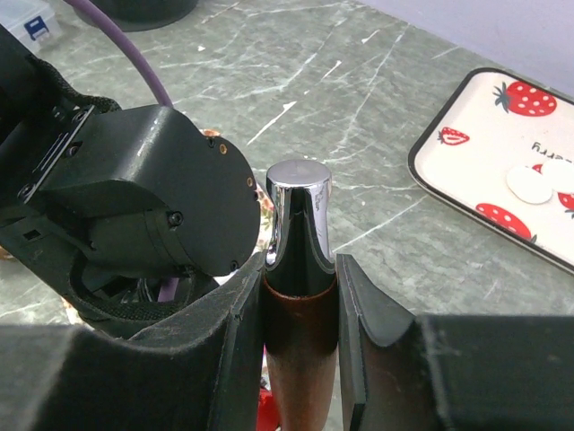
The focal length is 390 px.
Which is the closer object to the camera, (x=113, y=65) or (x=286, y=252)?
(x=286, y=252)

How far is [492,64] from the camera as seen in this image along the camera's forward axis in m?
0.578

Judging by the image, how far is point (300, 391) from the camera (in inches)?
5.43

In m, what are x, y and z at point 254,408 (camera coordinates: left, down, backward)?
(0.009, 0.053, -0.109)

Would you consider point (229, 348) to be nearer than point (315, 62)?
Yes

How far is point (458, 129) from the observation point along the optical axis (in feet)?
1.629

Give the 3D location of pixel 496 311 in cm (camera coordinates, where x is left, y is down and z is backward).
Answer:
(-20.8, 9.5, -36.9)

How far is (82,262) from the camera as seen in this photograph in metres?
0.183

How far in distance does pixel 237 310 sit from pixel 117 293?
13.0cm

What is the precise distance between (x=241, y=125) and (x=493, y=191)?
0.322 metres

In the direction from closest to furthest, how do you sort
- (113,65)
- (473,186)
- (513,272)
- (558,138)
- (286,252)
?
(286,252) < (513,272) < (473,186) < (558,138) < (113,65)

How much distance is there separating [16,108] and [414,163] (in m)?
0.392

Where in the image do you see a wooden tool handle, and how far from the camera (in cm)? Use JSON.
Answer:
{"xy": [297, 224], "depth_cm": 10.2}

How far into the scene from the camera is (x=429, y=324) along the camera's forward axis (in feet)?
0.117

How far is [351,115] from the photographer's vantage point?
51.5 cm

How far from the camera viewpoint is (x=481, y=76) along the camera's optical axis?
0.543 meters

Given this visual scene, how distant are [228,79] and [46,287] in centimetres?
34.0

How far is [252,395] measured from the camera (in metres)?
0.107
